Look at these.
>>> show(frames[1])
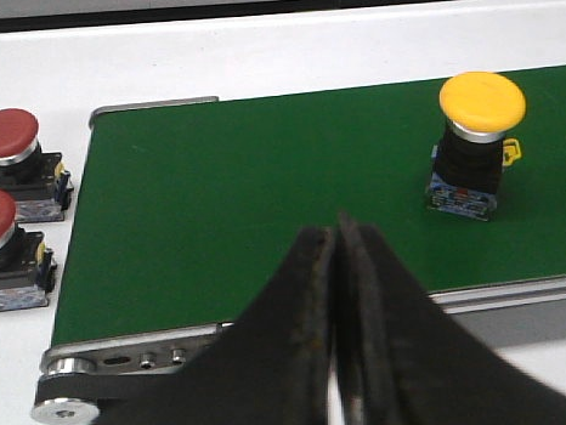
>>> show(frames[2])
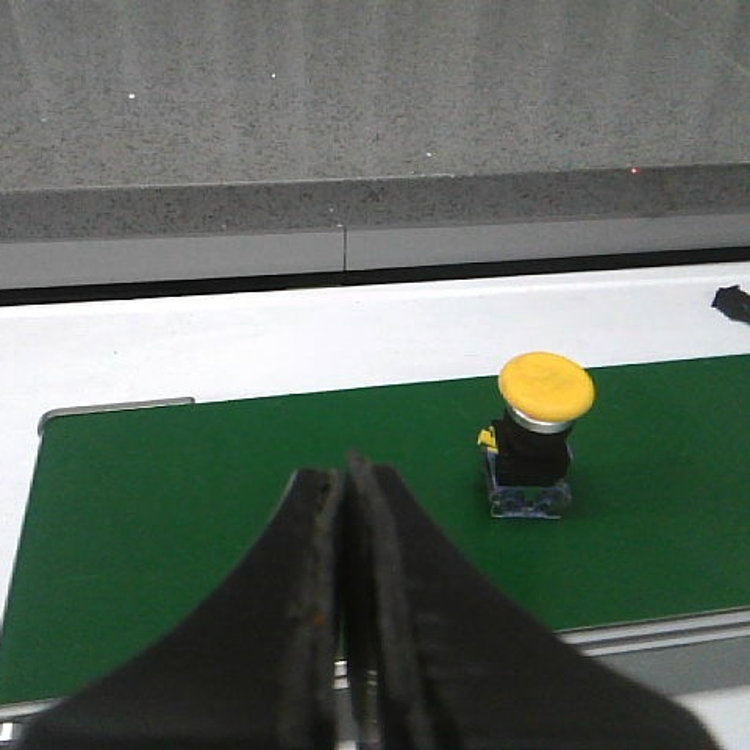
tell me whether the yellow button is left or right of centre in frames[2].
right
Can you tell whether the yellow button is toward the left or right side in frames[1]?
right
